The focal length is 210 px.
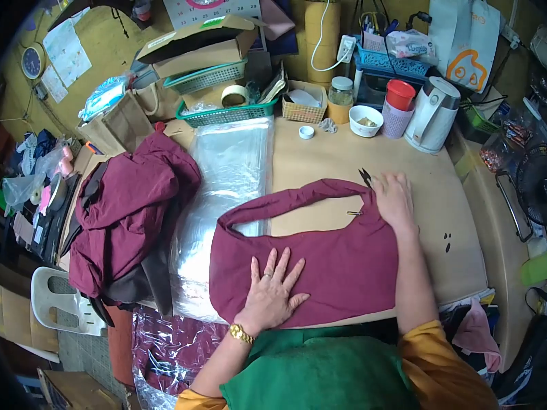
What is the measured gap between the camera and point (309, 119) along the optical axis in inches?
22.92

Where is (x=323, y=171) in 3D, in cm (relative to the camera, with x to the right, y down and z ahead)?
(12.3, -8.4, 51.3)

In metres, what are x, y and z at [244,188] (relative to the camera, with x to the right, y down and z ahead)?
(-0.071, -0.039, 0.503)

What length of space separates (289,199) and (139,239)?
1.042 ft

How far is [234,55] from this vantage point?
1.375 feet

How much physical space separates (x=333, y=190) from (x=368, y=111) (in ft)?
1.025

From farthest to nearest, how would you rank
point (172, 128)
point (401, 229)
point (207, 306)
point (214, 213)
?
point (172, 128) → point (214, 213) → point (207, 306) → point (401, 229)

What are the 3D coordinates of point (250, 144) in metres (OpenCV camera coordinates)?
(-0.065, -0.166, 0.563)

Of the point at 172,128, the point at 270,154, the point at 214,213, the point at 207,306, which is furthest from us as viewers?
the point at 172,128

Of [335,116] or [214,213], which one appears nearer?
[214,213]

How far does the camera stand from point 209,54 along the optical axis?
1.348ft

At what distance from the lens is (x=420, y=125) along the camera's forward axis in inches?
16.09

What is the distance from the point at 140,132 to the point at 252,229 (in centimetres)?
54.4

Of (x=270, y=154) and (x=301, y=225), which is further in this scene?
(x=270, y=154)

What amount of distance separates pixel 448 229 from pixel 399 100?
361 mm

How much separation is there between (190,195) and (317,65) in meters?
0.529

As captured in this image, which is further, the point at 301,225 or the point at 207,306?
the point at 301,225

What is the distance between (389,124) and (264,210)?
1.407 ft

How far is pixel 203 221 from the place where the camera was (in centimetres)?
47.9

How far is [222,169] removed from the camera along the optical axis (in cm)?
54.0

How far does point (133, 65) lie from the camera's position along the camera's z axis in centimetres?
49.5

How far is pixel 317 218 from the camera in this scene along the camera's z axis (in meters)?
0.493

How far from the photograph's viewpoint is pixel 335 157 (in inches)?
21.12
